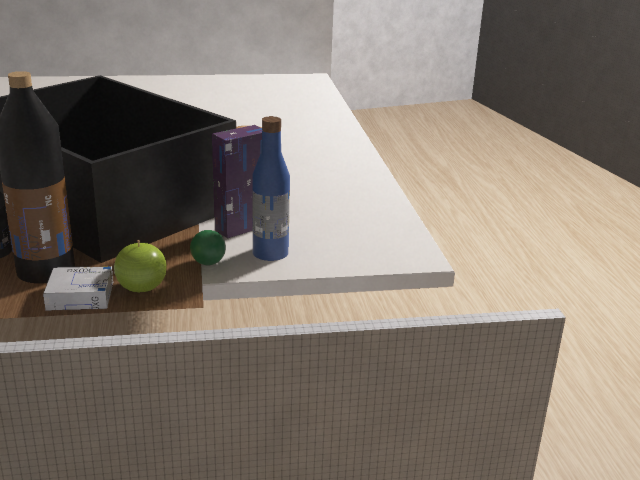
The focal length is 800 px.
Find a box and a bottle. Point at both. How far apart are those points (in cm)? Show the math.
Box: pixel (78, 288), depth ~ 115.1 cm
Bottle: pixel (33, 184), depth ~ 114.5 cm
Difference in the image plane ~ 16.2 cm
Depth difference = 115.1 - 114.5 = 0.6 cm
Distance = sqrt(difference in the image plane**2 + depth difference**2) = sqrt(16.2**2 + 0.6**2) = 16.2 cm
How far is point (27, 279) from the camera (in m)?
1.216
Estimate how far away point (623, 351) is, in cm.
237.4
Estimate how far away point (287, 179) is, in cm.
125.9
